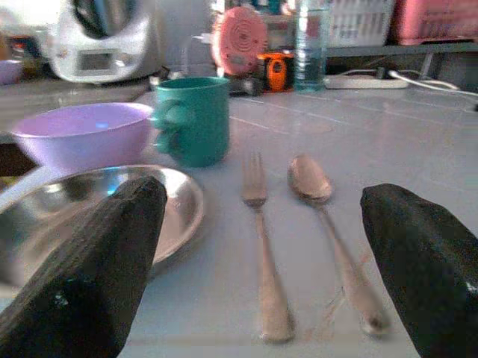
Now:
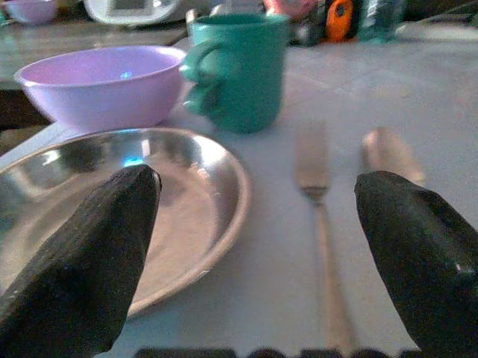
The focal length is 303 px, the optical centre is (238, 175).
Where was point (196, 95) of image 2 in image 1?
[162, 139]
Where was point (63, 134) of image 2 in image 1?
[50, 177]
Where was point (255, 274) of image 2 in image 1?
[211, 256]
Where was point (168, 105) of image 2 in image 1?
[140, 148]
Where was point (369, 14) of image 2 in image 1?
[299, 70]
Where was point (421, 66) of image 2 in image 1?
[341, 108]
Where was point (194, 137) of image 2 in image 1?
[162, 169]
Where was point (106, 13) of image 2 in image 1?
[73, 73]
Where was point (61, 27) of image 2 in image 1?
[28, 86]
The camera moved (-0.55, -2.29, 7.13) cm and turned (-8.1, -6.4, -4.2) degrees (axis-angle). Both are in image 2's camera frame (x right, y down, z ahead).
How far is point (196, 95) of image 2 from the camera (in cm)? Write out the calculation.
Same point in image 1: (162, 139)
Lens distortion: small
Without the rotation = (162, 139) rotated by (8.1, 6.4, 4.2) degrees = (200, 91)
Parallax in x = 200 - 196 = 4 px, too small to triangulate
Estimated depth ≈ 21.8 cm
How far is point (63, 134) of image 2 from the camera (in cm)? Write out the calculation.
Same point in image 1: (50, 177)
Lens distortion: small
Without the rotation = (50, 177) rotated by (8.1, 6.4, 4.2) degrees = (94, 123)
Parallax in x = 94 - 63 = 31 px
Pixels from centre = 94 - 238 = -144 px
Depth = (focal length * move right - pixels from centre * move ahead) / parallax = (303 * (-0.55) - (-144) * 7.13) / 31 = (-166.65 - (-1026.72)) / 31 = 860.07 / 31 = 27.7 cm
